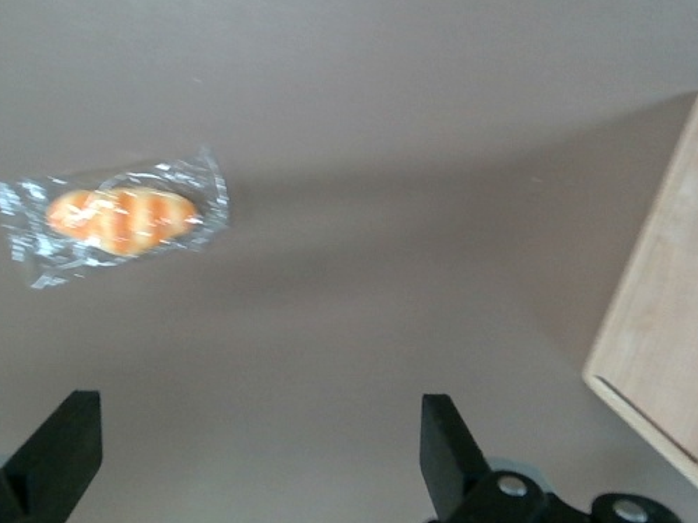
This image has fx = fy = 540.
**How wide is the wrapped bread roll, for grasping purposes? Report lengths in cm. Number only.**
6.2

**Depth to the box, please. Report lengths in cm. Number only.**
51.0

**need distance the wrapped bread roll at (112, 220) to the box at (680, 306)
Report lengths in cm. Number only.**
53.4

